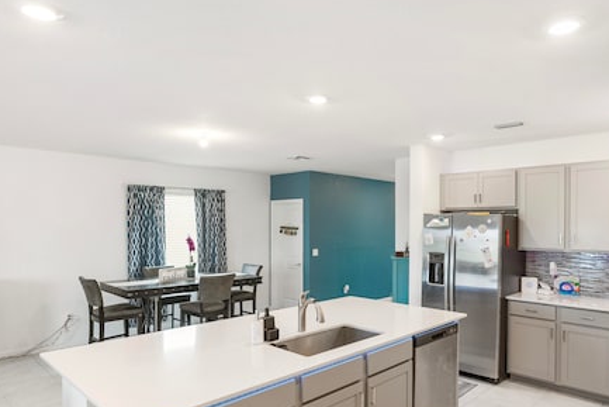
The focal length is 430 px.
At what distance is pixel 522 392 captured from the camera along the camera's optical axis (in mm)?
3793

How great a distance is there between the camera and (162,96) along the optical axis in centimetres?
316

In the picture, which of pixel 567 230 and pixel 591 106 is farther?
pixel 567 230

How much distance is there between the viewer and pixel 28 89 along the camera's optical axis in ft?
9.96

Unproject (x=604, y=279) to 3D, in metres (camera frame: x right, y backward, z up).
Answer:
(2.94, -3.96, -0.74)

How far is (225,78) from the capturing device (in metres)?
2.74

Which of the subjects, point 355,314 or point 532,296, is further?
point 532,296

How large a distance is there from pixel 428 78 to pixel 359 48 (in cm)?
63

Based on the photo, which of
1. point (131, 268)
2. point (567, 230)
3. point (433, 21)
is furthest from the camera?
point (131, 268)

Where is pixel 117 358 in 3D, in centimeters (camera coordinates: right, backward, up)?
(-94, -218, -78)

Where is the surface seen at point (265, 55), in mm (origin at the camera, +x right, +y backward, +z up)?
(-204, -2370, 791)

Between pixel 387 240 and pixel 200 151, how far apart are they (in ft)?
14.3

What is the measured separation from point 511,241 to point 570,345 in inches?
42.8

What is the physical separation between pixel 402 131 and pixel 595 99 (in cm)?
161

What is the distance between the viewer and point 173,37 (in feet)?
7.15

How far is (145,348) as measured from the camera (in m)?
2.35

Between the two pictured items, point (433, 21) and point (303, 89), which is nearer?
point (433, 21)

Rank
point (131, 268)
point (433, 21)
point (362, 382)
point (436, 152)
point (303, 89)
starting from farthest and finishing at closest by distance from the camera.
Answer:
point (131, 268) > point (436, 152) > point (303, 89) > point (362, 382) > point (433, 21)

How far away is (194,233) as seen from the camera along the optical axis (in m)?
6.68

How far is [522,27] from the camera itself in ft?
6.43

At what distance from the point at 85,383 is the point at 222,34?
1.69m

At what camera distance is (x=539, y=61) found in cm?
234

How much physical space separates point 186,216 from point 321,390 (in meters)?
4.91
